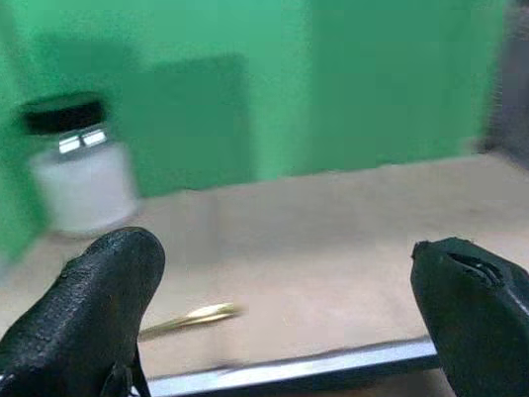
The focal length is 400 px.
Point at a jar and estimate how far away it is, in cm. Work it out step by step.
Position in the image: (81, 170)
Endpoints: (33, 175), (126, 152)
Apparent span = sqrt((126 - 33)^2 + (175 - 152)^2) = 96 px
True span: about 10.6 cm
Depth = focal length * true span / apparent span = 400 * 10.6 / 96 = 44.2 cm
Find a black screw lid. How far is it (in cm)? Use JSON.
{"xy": [67, 112], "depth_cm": 40.5}
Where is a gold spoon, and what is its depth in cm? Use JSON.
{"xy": [211, 314], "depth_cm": 33.8}
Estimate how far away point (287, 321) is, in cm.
32.4
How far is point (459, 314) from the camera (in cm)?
8.0
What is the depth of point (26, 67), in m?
0.46
